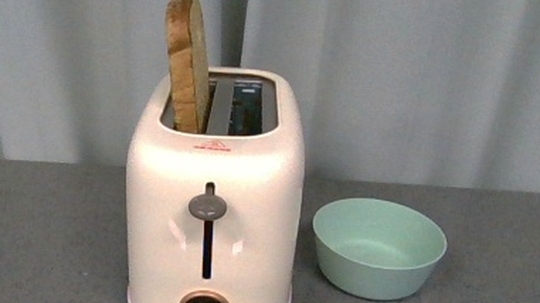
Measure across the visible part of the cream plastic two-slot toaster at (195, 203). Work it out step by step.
Real span ≈ 11.8 cm
Endpoints: (128, 203), (299, 203)
Span in pixels = 299 - 128 = 171 px
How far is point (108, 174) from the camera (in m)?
0.72
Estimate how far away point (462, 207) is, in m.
0.67
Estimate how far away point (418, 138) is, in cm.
68.0
